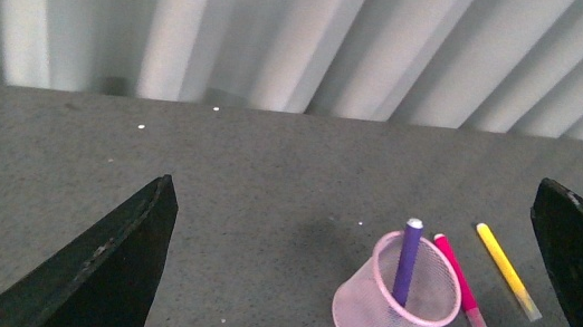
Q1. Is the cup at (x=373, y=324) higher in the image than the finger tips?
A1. no

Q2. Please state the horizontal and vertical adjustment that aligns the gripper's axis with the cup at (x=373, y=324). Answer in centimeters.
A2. right: 4.9, down: 30.5

